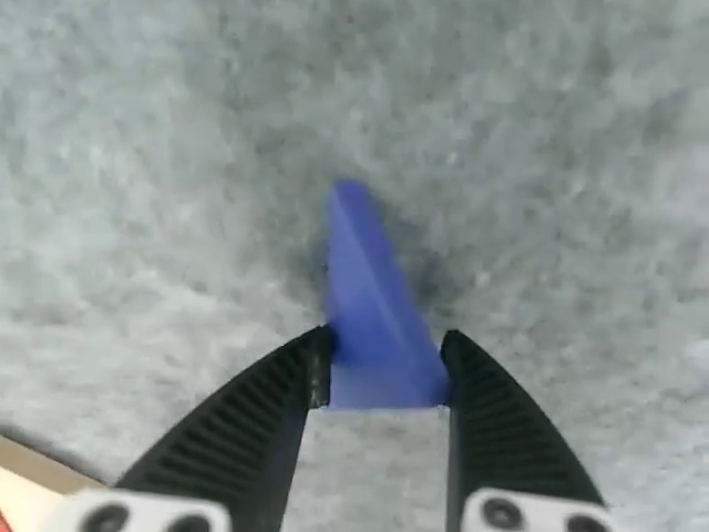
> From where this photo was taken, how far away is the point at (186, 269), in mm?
The point at (186, 269) sits about 119 millimeters away.
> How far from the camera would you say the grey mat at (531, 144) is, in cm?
9.7 centimeters.
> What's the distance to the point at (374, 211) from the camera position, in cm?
Roughly 10.6 centimeters.
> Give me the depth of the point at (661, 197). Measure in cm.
Roughly 10.2 centimeters from the viewpoint.
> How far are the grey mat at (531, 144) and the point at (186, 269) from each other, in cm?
~8.1 centimeters
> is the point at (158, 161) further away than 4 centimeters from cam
yes
